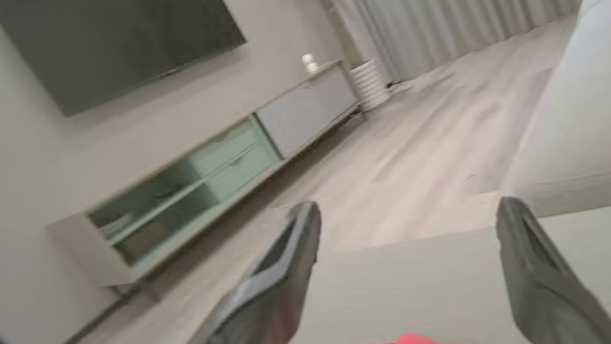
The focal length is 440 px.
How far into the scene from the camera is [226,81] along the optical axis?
290.7 centimetres

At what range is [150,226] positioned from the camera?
2180 mm

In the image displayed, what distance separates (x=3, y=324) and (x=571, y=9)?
3765 mm

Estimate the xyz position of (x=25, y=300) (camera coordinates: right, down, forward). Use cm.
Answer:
(-111.5, 52.0, 201.0)

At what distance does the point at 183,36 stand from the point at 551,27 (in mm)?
2436

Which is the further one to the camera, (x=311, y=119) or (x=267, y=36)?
(x=267, y=36)

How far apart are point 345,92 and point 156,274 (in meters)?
1.680

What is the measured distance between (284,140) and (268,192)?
1.188 feet

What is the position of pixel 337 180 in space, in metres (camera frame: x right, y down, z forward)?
(0.167, 0.045, 2.264)

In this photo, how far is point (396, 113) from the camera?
2.980 metres

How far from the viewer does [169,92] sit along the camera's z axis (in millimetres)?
2632

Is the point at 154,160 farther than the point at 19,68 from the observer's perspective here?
Yes

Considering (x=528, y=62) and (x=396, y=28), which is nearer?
(x=528, y=62)

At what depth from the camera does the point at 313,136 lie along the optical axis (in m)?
2.836

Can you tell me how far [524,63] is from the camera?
2.358m

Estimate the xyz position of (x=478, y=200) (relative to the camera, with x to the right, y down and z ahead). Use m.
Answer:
(0.524, 0.087, 1.268)

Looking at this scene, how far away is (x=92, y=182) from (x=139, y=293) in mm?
570

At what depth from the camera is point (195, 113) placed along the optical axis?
271.3 centimetres

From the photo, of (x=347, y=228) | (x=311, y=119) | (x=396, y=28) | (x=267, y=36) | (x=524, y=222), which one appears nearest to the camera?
(x=524, y=222)

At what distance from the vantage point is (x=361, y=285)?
465 millimetres

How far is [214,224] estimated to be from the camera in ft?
9.101

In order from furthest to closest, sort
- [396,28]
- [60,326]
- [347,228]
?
1. [396,28]
2. [60,326]
3. [347,228]

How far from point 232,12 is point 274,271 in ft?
10.392
